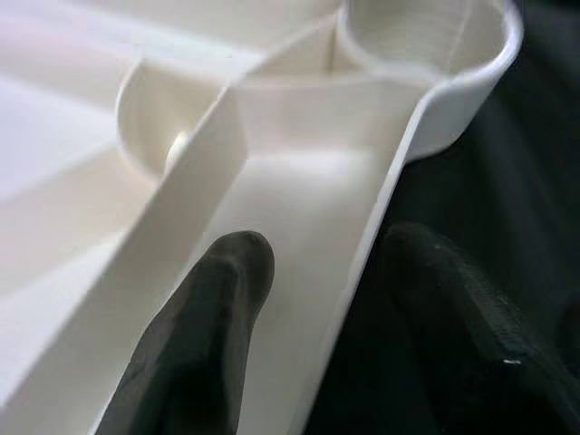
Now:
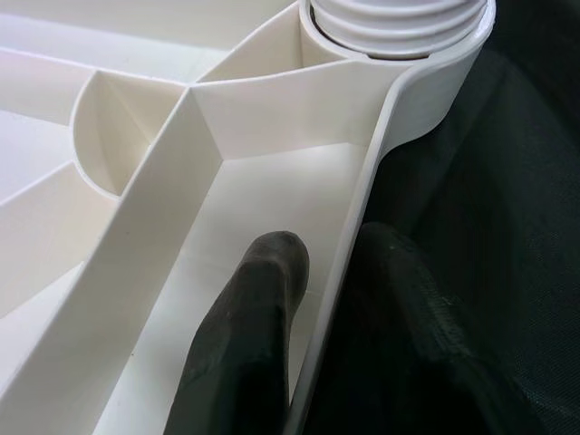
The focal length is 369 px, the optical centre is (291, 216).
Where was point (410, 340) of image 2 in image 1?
on the gripper
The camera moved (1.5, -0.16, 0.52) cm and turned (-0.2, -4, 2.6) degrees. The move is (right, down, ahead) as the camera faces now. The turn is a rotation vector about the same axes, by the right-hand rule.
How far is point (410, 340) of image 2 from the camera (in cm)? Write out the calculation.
Same point in image 1: it moves with the camera, so can't triangulate
Depth by eye: about 5.9 cm
